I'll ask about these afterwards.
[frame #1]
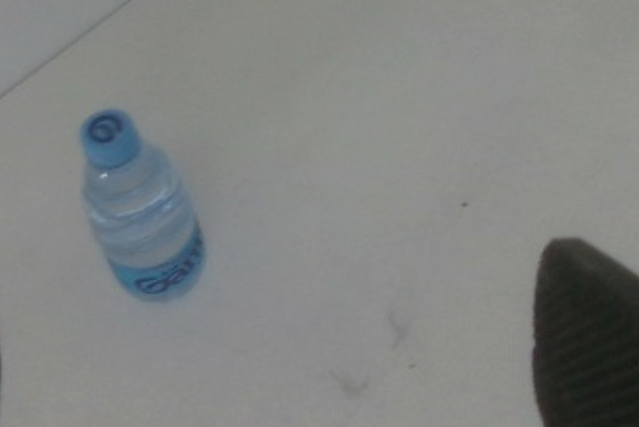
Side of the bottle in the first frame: left.
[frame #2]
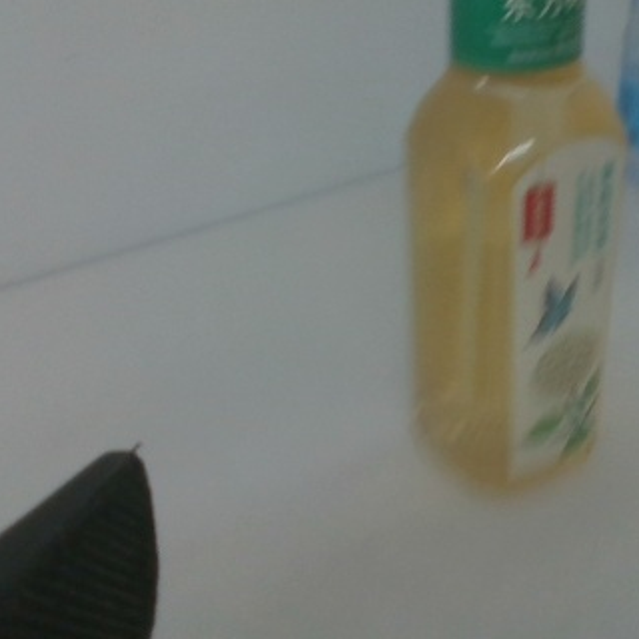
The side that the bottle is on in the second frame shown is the right.
